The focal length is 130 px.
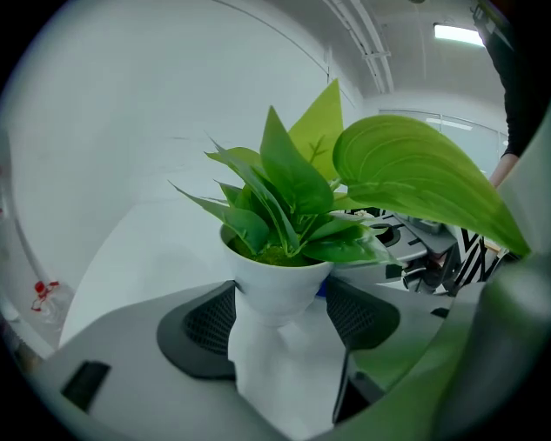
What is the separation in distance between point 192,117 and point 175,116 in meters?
0.084

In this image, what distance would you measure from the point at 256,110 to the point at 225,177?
460 millimetres

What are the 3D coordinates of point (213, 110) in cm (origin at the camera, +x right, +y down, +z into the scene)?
(-31.9, -56.2, 52.0)

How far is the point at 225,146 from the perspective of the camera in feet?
2.078

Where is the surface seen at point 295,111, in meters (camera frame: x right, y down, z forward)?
(0.151, -0.833, 0.825)

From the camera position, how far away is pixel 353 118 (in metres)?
1.392

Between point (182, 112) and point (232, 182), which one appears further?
point (232, 182)

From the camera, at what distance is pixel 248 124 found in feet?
2.176

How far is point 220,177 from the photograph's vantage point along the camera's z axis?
67.4cm

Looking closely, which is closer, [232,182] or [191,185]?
[191,185]

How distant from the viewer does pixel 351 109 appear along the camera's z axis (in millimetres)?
1300

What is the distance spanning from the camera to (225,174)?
2.249 feet

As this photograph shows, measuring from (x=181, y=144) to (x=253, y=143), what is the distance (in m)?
0.408

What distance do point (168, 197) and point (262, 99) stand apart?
786 mm

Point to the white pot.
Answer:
(275,278)

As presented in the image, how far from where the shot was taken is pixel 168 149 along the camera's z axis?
461 millimetres

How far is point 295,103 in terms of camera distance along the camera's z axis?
0.798 m
